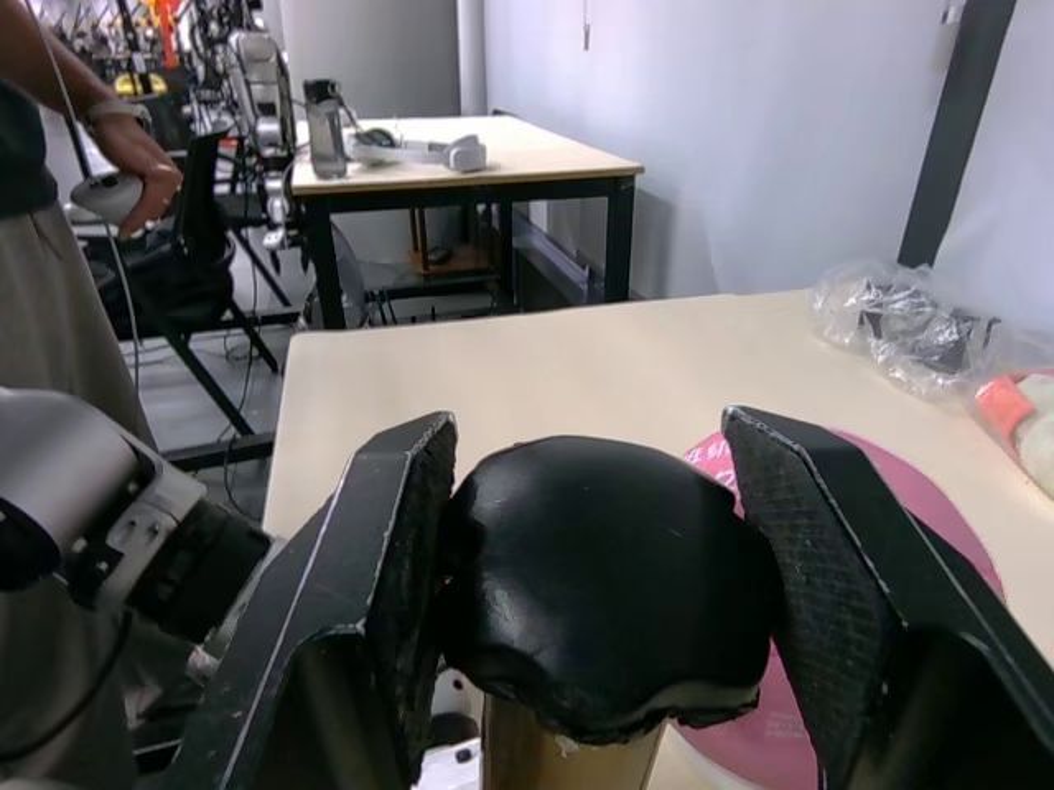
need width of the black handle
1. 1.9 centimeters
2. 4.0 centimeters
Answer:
2
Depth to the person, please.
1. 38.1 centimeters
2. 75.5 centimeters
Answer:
2
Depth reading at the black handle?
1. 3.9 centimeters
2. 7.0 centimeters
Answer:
2
